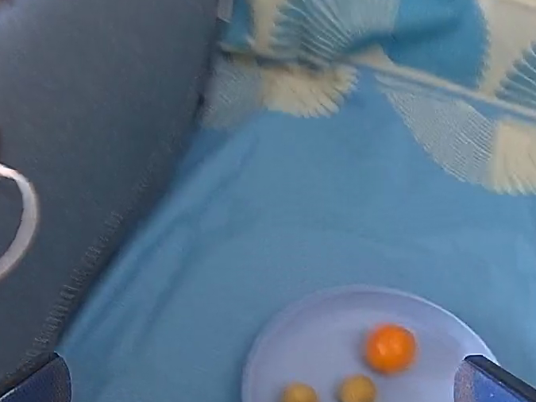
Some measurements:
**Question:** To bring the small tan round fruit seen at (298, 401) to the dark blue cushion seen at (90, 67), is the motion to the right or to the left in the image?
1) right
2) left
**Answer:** 2) left

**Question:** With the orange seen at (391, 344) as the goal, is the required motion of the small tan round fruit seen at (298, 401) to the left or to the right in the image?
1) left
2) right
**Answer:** 2) right

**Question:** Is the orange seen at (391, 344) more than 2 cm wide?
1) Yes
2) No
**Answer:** 1) Yes

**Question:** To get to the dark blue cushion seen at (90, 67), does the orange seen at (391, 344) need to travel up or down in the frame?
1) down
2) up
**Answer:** 2) up

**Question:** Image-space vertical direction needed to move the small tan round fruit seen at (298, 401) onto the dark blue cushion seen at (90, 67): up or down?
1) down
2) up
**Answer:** 2) up

